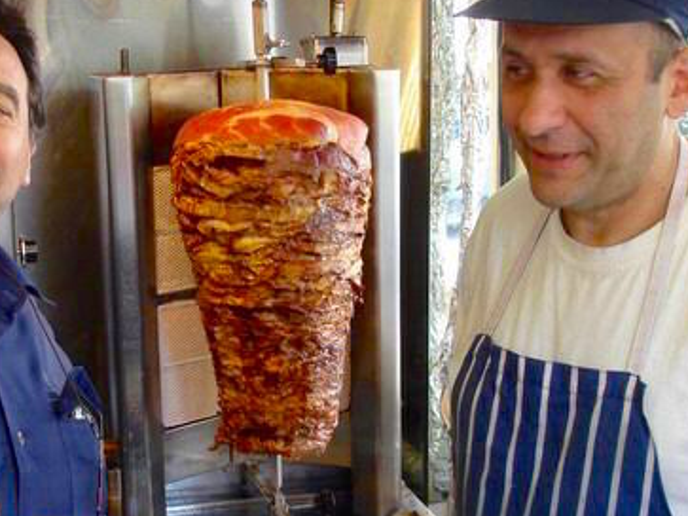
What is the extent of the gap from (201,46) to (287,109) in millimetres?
696

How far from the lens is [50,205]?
8.58ft

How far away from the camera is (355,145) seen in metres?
2.12

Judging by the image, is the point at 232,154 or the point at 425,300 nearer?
the point at 232,154

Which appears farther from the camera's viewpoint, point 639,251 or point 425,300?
point 425,300

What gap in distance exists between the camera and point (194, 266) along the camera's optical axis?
2.14 meters

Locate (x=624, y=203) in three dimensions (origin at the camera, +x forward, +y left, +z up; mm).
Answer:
(1660, -364, 69)

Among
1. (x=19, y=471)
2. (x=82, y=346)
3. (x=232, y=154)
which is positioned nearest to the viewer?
(x=19, y=471)

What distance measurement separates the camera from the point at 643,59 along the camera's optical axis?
5.09 ft

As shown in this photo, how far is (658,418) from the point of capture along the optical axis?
1.56 m

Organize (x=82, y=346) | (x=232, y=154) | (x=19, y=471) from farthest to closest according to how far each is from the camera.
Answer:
(x=82, y=346), (x=232, y=154), (x=19, y=471)

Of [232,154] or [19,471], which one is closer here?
[19,471]

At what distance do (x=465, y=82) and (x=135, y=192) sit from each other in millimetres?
873

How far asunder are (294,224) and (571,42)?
642mm

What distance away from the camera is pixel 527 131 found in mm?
1552

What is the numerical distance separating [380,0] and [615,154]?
1.37 metres

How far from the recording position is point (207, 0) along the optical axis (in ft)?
8.88

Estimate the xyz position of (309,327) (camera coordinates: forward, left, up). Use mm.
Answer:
(2113, 58, -117)

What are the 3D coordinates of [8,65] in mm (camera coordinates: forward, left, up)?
(1582, 428, 246)

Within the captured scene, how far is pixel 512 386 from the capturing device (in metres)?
1.72

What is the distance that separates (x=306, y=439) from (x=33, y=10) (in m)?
1.07

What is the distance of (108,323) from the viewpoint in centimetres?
240

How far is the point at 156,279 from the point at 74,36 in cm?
59
